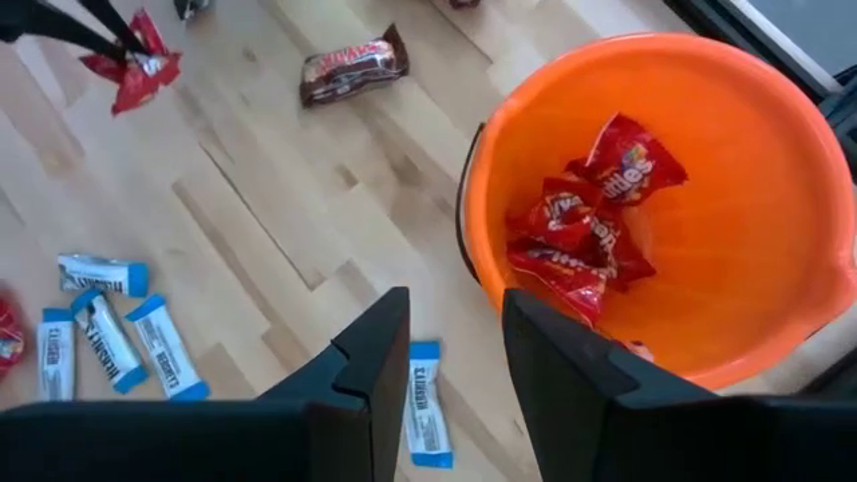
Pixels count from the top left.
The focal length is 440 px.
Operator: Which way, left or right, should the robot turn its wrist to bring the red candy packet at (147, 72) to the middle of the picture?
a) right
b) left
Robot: b) left
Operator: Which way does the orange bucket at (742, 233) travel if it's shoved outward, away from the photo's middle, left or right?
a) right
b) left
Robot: a) right
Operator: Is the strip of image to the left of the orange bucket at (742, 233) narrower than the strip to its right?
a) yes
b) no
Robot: b) no
